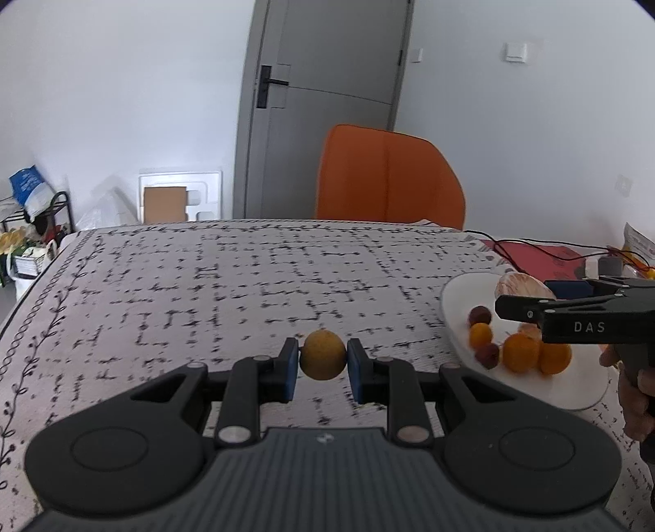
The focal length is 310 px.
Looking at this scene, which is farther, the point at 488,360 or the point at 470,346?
the point at 470,346

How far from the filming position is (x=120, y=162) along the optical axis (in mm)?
1254

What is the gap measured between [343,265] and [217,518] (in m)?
0.330

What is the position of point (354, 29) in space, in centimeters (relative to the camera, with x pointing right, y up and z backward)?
(15.6, 130.6, -123.9)

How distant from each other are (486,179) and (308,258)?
98.4 centimetres

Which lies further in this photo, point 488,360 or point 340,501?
point 488,360

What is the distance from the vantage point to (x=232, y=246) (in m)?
0.369

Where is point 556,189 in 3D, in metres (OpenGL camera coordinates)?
(0.725, 0.262, -0.725)

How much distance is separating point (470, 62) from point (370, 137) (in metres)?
0.777

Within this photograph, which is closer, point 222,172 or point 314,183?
point 222,172

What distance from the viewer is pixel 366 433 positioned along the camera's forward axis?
6.0cm

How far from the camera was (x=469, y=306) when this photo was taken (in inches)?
11.41

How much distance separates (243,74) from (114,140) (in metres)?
0.743

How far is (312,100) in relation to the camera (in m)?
1.402

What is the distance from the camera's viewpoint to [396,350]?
0.816ft

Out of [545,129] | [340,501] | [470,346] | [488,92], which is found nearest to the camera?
[340,501]

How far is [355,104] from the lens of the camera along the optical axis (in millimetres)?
1477

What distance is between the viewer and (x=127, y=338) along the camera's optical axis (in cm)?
20.5

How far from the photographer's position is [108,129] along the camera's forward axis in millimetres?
1141

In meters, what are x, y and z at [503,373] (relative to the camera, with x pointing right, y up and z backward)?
(0.159, -0.089, -0.227)

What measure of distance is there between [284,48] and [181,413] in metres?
1.641

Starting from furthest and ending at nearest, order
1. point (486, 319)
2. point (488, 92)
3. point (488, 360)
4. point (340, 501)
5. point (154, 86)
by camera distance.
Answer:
1. point (154, 86)
2. point (488, 92)
3. point (486, 319)
4. point (488, 360)
5. point (340, 501)

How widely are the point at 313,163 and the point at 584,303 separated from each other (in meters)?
1.587
